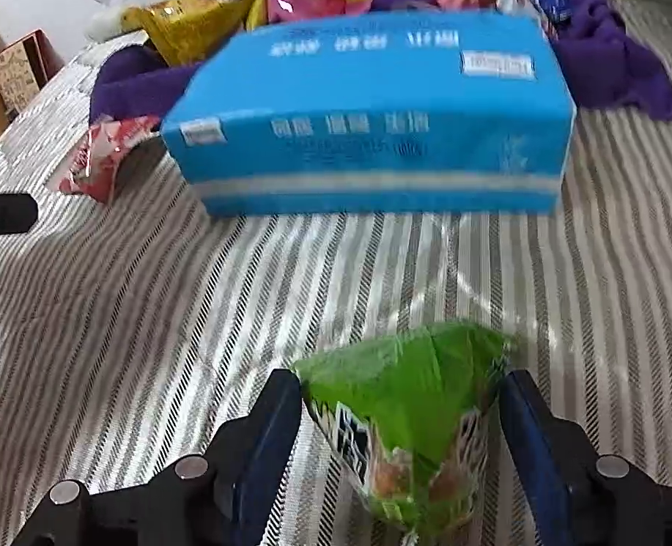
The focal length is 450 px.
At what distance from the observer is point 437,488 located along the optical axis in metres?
0.090

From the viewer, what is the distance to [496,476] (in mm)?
117

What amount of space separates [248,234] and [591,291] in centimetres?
14.2

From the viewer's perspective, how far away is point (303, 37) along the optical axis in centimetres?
17.8

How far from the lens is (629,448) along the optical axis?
0.109m

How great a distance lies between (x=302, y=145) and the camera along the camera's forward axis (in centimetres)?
16.1

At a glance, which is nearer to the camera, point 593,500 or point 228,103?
point 593,500

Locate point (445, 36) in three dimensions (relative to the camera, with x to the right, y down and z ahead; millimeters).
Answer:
(41, -93, 157)

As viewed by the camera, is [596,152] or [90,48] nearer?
[596,152]

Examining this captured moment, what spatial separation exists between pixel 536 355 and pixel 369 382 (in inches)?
2.71

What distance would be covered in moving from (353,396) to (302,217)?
113mm

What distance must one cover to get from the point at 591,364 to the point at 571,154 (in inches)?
4.25

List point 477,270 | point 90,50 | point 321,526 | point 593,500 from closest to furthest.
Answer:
point 593,500 → point 321,526 → point 477,270 → point 90,50

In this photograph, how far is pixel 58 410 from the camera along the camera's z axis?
0.164m

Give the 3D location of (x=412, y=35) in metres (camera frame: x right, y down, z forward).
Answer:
(0.028, -0.095, 0.161)

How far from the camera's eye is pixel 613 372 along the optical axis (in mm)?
125

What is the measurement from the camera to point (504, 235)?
0.547ft
